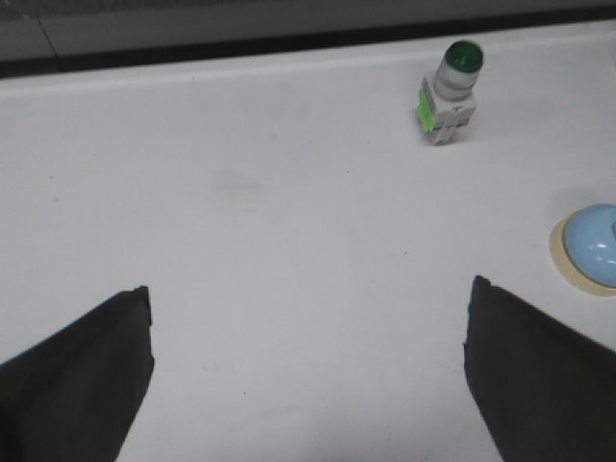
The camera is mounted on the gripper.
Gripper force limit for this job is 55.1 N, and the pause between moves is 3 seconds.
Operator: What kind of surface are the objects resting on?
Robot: A plain white surface
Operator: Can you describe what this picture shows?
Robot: Two dark gripper fingers reach over a mostly empty white surface, with a small green-topped container near the back and a round blue object with a tan rim at the right edge.
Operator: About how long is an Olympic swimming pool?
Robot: 50 metres
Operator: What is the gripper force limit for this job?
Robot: 55.1 N
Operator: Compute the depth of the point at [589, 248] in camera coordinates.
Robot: Close to 31.7 cm.
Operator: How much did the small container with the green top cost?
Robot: I can't tell its price from the photo.
